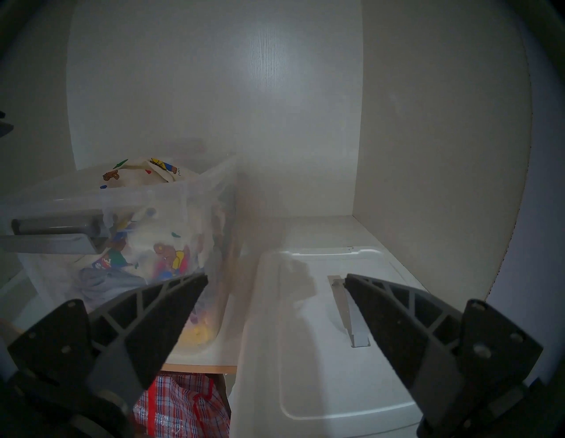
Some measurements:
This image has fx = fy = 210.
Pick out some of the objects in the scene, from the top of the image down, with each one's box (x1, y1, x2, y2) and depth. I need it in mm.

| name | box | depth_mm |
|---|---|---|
| white plastic lid | [231, 248, 422, 438] | 226 |
| gray cloth | [76, 268, 147, 308] | 189 |

